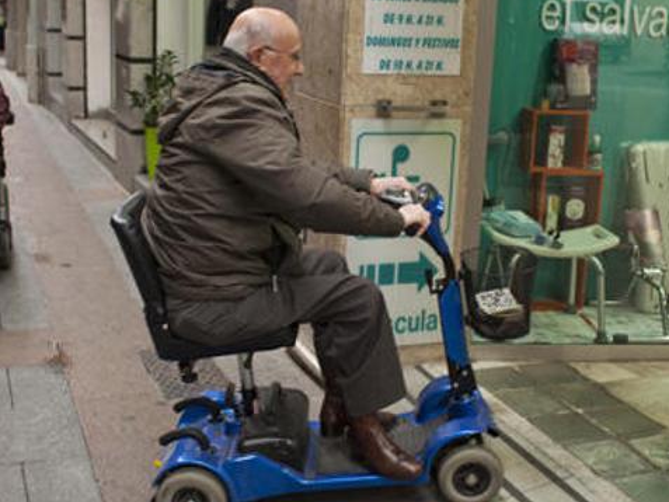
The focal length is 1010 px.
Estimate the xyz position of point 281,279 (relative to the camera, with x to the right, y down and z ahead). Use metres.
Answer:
(-0.18, 0.10, 3.43)

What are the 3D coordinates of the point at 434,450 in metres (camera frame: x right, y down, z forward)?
(0.35, 0.70, 3.56)

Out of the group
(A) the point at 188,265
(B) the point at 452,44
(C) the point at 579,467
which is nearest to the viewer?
(A) the point at 188,265

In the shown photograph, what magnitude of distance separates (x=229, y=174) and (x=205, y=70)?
0.35m

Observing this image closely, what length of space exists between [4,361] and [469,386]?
245cm

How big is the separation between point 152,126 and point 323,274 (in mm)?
5038

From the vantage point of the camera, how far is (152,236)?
338cm

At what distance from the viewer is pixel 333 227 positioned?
3235 mm

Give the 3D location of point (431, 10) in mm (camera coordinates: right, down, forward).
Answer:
(453, -1126, 4714)

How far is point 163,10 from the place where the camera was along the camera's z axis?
8.78 meters

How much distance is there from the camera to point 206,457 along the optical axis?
3.44 meters

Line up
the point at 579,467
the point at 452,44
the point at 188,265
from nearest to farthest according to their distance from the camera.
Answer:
the point at 188,265
the point at 579,467
the point at 452,44

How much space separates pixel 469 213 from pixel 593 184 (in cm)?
83

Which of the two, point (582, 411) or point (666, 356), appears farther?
point (666, 356)

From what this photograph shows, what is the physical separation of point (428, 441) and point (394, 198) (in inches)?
35.4

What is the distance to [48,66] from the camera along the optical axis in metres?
14.9

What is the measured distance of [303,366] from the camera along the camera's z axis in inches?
197

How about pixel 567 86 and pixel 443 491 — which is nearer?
pixel 443 491

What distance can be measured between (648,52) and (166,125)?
305 centimetres

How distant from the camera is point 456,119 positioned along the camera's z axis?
4.90 m

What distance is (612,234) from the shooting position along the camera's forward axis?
546 cm

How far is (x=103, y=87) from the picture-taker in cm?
1250

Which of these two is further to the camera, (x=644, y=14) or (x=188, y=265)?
(x=644, y=14)
